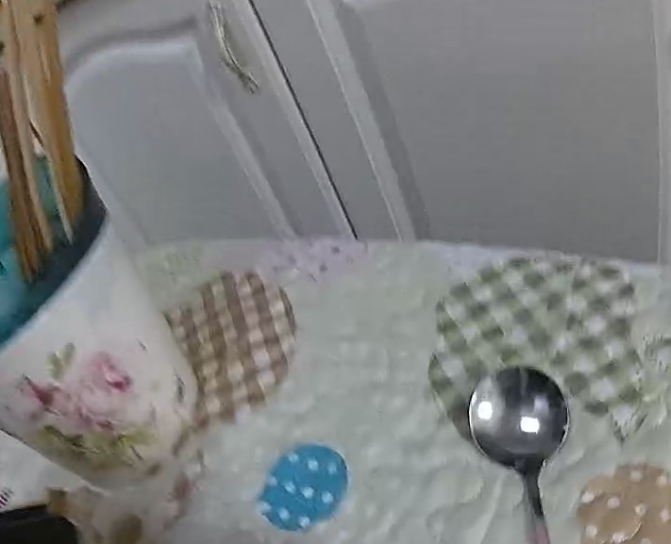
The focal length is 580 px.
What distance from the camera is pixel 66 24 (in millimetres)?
605

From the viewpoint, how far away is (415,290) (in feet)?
1.00

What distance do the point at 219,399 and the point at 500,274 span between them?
0.16 m

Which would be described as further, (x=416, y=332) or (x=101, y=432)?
(x=416, y=332)

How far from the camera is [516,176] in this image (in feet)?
1.77

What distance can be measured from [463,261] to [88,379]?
0.20 m

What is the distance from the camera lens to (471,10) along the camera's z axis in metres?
0.44

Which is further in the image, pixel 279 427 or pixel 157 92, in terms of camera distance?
pixel 157 92

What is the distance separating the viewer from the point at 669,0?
351 millimetres

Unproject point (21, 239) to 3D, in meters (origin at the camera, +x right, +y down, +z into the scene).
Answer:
(-0.170, -0.027, 0.287)

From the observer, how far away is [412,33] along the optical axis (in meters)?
0.48

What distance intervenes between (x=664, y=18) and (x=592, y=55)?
71 millimetres

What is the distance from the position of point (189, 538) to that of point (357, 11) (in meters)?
0.44

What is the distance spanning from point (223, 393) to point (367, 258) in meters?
0.11

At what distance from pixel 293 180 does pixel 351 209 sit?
7.6cm

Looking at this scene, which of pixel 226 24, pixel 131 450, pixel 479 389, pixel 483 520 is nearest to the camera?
pixel 483 520

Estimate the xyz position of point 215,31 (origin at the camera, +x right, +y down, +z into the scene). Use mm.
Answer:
(-120, -247, 543)

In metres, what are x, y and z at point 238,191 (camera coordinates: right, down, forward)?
(-0.122, -0.105, 0.728)

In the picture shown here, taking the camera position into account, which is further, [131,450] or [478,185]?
[478,185]

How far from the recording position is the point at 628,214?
1.658ft

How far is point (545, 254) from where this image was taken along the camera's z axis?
0.961ft

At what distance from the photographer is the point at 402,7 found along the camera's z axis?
46.2cm

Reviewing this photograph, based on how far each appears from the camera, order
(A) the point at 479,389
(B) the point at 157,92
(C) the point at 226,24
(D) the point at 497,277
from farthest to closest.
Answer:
1. (B) the point at 157,92
2. (C) the point at 226,24
3. (D) the point at 497,277
4. (A) the point at 479,389
